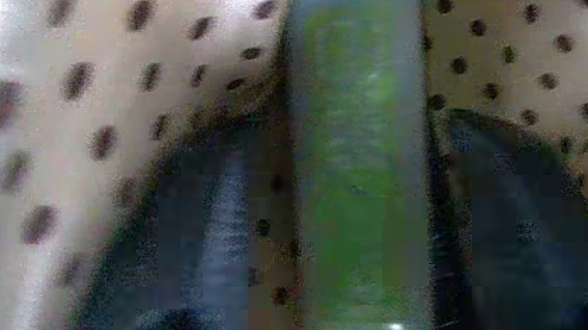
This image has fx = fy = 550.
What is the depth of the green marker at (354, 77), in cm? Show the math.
Real size ≈ 2.2 cm
Edges: (289, 80), (421, 75)
Size in the image = √((421 − 289)² + (80 − 75)²) = 132 px
Depth = focal length × real size / size in the image = 550 × 2.2 / 132 = 9.2 cm
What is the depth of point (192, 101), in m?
0.086
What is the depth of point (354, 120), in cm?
9.1
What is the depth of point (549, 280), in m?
0.063
